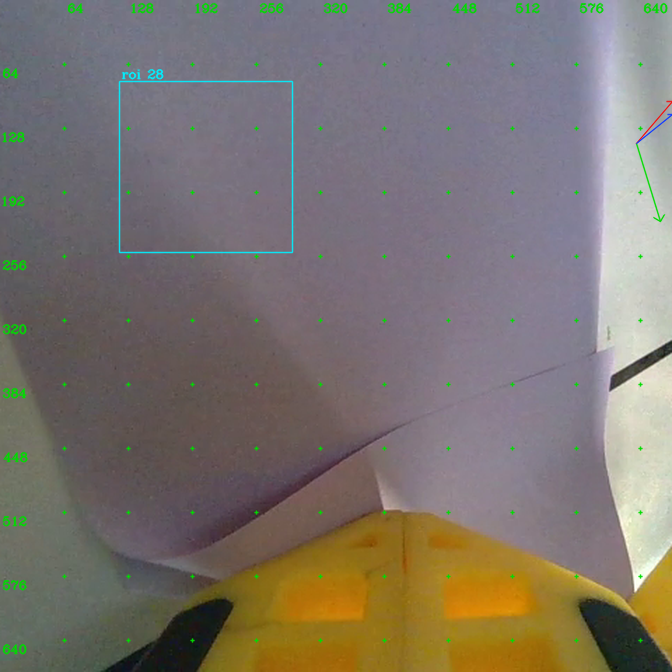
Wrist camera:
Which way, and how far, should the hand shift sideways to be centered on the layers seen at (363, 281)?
Left: 0.005 m.
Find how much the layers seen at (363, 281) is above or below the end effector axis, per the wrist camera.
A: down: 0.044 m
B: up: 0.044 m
B
